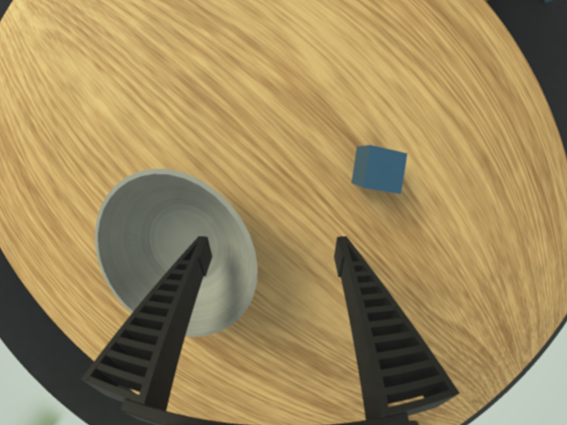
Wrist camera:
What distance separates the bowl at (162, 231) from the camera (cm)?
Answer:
Roughly 17 cm.
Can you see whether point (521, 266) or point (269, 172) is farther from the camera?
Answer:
Point (521, 266).
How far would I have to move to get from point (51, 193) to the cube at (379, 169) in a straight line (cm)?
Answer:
Roughly 29 cm.
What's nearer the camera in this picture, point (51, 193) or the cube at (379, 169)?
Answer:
The cube at (379, 169).
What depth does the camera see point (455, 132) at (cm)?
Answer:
Roughly 16 cm.
